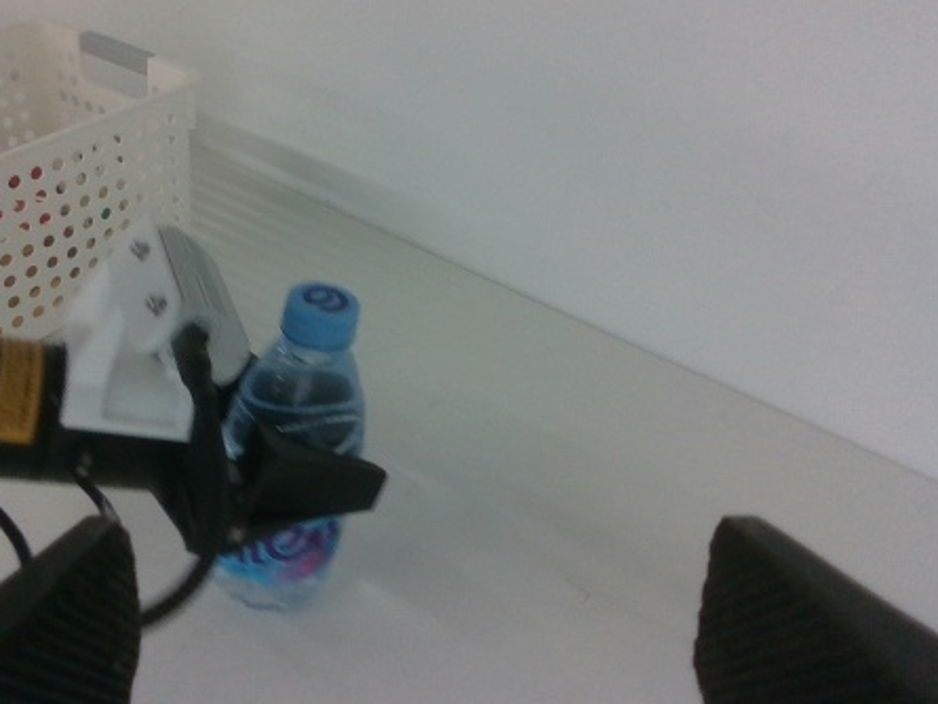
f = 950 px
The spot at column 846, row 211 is 14.4 cm above the work surface.
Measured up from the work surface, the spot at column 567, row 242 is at 5.6 cm.
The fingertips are 30.5 cm off the work surface.
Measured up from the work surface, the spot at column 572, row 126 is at 13.9 cm.
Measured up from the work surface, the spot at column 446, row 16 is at 18.5 cm.
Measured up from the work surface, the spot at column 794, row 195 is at 14.3 cm.
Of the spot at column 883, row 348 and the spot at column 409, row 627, the spot at column 883, row 348 is higher.
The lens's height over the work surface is 40.2 cm.
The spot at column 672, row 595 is 0.0 cm above the work surface.
